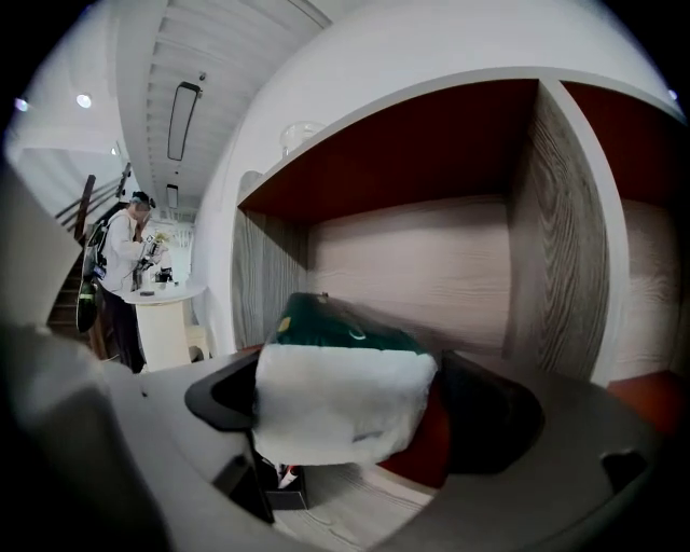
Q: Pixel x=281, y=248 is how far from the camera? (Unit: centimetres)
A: 25 centimetres
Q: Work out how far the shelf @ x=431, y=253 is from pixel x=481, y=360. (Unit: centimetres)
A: 13 centimetres
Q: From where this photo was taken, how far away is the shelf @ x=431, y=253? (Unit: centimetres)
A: 17 centimetres
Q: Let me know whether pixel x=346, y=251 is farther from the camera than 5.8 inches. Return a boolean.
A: True
